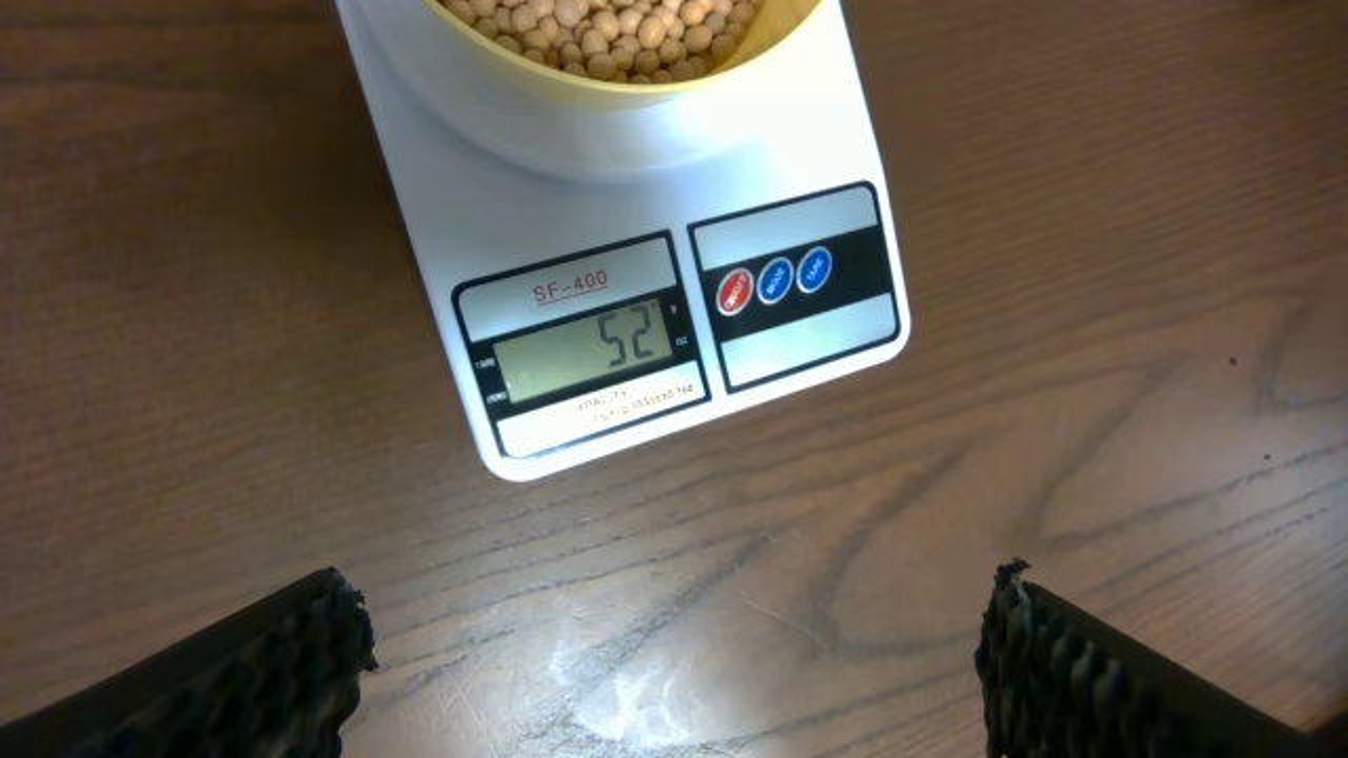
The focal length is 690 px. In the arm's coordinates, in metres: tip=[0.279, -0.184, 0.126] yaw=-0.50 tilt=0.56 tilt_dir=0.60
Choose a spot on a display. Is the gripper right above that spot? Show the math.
Display: at (605, 344)
Spot straight below the gripper: (562, 495)
Error right in the image ≈ 0.009 m
Error up in the image ≈ 0.048 m
Image right, in the arm's axes = (cos(yaw), sin(yaw)) = (cos(-0.50), sin(-0.50)) = (0.878, -0.479)
Image up, in the arm's axes = (-sin(yaw), cos(yaw)) = (0.479, 0.878)
Move = error right · image right + error up · image up = 0.009 · (0.878, -0.479) + 0.048 · (0.479, 0.878) = (0.031, 0.038) m
New position = tip + move = (0.279, -0.184) + (0.031, 0.038) = (0.310, -0.146) m
Length of the move = √(0.031² + 0.038²) = 0.049 m
Lined up (within 0.02 m)? 0.049 ≥ 0.02, so no
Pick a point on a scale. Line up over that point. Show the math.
Scale: at (662, 281)
Spot straight below the gripper: (562, 495)
Error right in the image ≈ 0.027 m
Error up in the image ≈ 0.068 m
Image right, in the arm's axes = (cos(yaw), sin(yaw)) = (cos(-0.50), sin(-0.50)) = (0.878, -0.479)
Image up, in the arm's axes = (-sin(yaw), cos(yaw)) = (0.479, 0.878)
Move = error right · image right + error up · image up = 0.027 · (0.878, -0.479) + 0.068 · (0.479, 0.878) = (0.056, 0.047) m
New position = tip + move = (0.279, -0.184) + (0.056, 0.047) = (0.335, -0.137) m
Length of the move = √(0.056² + 0.047²) = 0.073 m
Lined up already (within 0.02 m)? 0.073 ≥ 0.02, so no
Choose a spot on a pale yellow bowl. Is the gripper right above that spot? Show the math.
Pale yellow bowl: at (605, 95)
Spot straight below the gripper: (562, 495)
Error right in the image ≈ -0.002 m
Error up in the image ≈ 0.099 m
Image right, in the arm's axes = (cos(yaw), sin(yaw)) = (cos(-0.50), sin(-0.50)) = (0.878, -0.479)
Image up, in the arm's axes = (-sin(yaw), cos(yaw)) = (0.479, 0.878)
Move = error right · image right + error up · image up = -0.002 · (0.878, -0.479) + 0.099 · (0.479, 0.878) = (0.046, 0.088) m
New position = tip + move = (0.279, -0.184) + (0.046, 0.088) = (0.325, -0.096) m
Length of the move = √(0.046² + 0.088²) = 0.099 m
Lined up (within 0.02 m)? 0.099 ≥ 0.02, so no
